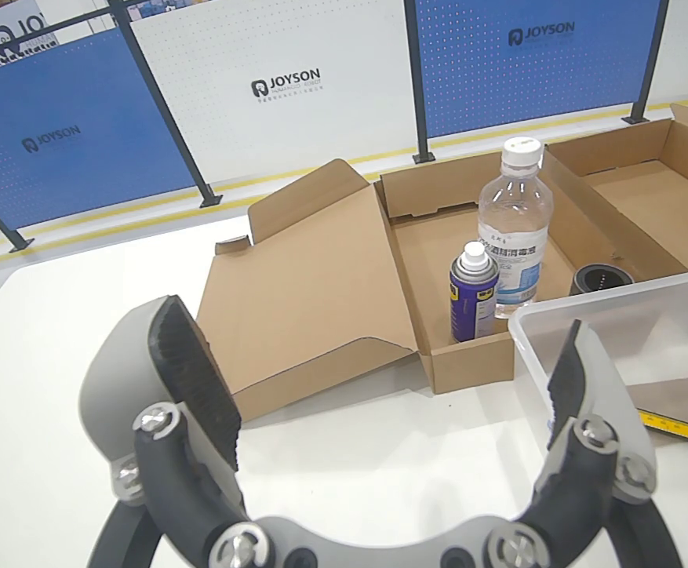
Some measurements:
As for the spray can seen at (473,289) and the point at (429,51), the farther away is the point at (429,51).
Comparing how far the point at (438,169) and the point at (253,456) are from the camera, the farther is the point at (438,169).
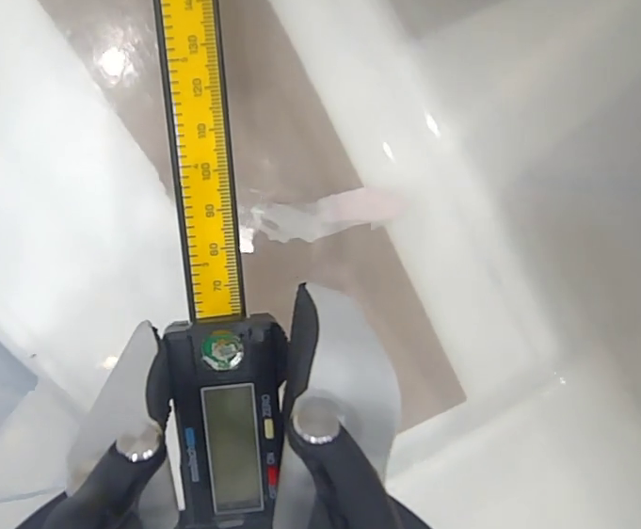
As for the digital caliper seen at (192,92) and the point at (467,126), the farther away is the point at (467,126).
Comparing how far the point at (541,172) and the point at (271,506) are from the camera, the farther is the point at (541,172).
